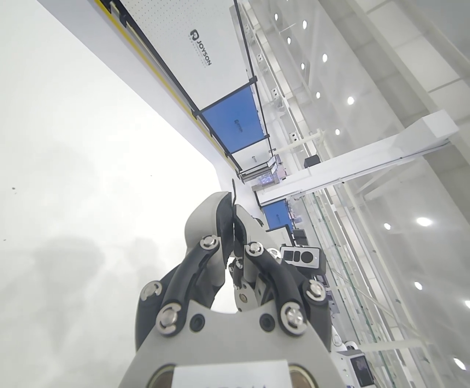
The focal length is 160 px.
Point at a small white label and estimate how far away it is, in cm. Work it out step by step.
Pixel: (265, 373)
Endpoints: (173, 374), (289, 374)
Apparent size = 289 − 173 = 116 px
Real size ≈ 3.5 cm
Depth = focal length × real size / apparent size = 160 × 3.5 / 116 = 4.8 cm
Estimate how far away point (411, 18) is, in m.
2.269
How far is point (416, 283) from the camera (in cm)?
309.4
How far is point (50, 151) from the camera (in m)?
0.190
